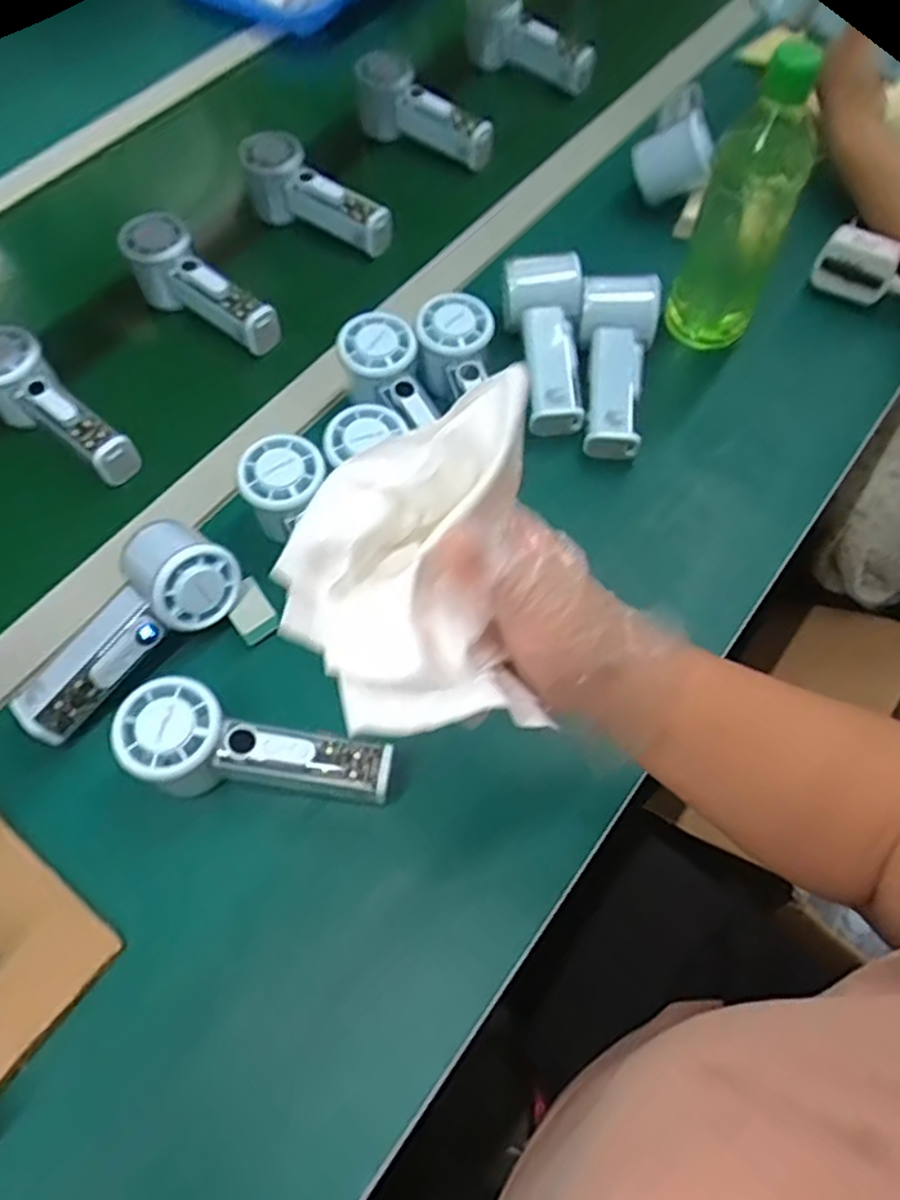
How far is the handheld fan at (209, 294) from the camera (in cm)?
62.3
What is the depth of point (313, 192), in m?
0.648
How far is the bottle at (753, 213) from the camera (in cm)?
53.5
